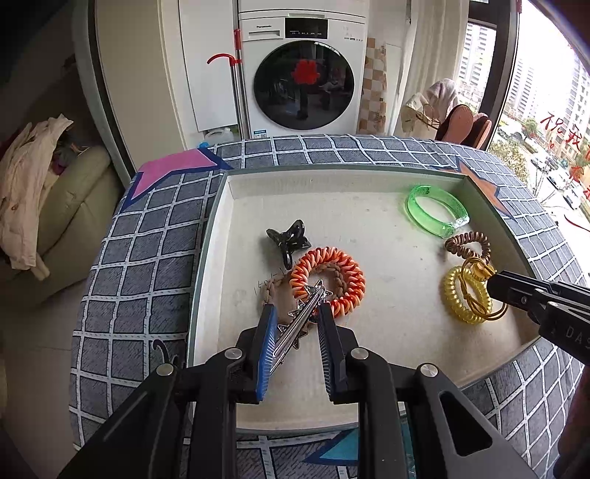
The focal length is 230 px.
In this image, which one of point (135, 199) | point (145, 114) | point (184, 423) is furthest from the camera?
point (145, 114)

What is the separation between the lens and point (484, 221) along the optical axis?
19.6 centimetres

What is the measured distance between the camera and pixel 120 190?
33.43 inches

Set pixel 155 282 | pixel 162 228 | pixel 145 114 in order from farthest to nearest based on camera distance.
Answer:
pixel 145 114
pixel 162 228
pixel 155 282

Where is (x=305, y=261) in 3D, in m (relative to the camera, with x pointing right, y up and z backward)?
(0.005, -0.006, -0.158)

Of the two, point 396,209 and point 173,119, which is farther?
point 173,119

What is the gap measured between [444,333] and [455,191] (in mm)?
188

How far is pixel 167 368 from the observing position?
0.202 ft

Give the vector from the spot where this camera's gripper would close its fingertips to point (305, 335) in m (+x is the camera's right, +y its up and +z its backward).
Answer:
(0.005, -0.020, -0.011)

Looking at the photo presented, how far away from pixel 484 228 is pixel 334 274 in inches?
7.70

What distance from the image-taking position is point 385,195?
230 millimetres

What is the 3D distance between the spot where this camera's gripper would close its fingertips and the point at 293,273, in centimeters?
3.0

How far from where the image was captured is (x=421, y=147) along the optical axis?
0.32m

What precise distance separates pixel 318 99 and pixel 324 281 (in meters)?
1.10

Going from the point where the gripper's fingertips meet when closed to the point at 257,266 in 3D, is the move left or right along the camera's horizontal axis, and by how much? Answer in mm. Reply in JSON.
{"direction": "left", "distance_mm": 32}

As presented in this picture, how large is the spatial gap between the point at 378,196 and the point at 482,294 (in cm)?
14.8

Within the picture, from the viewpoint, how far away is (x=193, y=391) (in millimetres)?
59

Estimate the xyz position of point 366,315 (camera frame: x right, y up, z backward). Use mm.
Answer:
(49, -45, -151)

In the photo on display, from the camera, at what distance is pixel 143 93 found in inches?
20.41

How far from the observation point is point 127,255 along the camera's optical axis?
0.620ft

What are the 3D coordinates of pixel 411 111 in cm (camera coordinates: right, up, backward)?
(47.3, 58.4, -72.6)

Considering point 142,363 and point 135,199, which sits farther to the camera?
point 135,199

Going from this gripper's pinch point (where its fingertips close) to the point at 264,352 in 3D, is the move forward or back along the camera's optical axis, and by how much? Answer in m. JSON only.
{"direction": "back", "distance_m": 0.053}

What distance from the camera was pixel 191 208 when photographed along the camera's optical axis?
0.740 feet

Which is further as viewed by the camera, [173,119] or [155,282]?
[173,119]

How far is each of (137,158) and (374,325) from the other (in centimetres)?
101.1

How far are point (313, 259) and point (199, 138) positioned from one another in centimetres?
115.1
